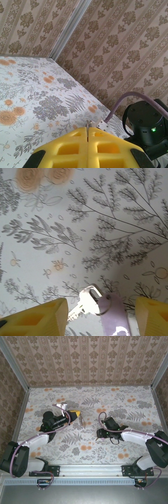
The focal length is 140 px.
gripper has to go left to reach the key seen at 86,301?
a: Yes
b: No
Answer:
a
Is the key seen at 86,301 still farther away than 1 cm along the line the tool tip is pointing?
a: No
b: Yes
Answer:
b
